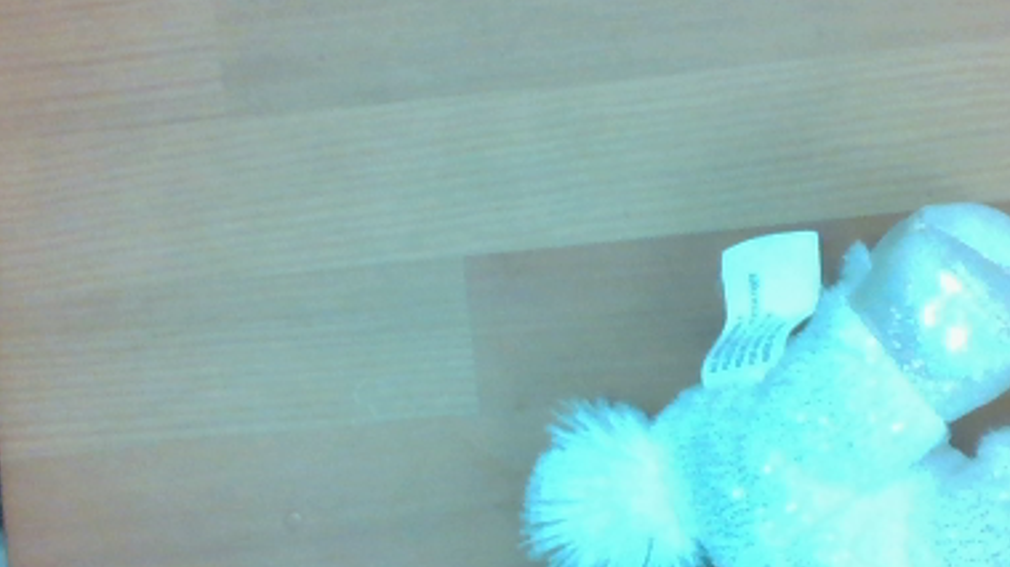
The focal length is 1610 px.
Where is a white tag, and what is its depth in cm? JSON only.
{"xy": [760, 302], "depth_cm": 41.9}
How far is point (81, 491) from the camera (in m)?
0.45
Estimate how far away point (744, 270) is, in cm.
41.7
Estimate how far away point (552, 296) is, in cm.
44.8
